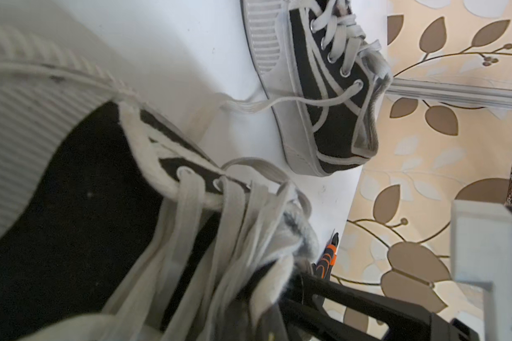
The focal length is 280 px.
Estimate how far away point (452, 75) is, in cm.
71.7
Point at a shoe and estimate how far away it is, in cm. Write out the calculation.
Position in the image: (314, 58)
Edges: (251, 53), (354, 18)
Apparent size = sqrt((354 - 251)^2 + (53 - 18)^2) = 109 px
Real size ≈ 8.5 cm
Distance from the camera = focal length * real size / apparent size = 280 * 8.5 / 109 = 21.8 cm
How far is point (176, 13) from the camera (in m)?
0.14
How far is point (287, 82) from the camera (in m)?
0.21
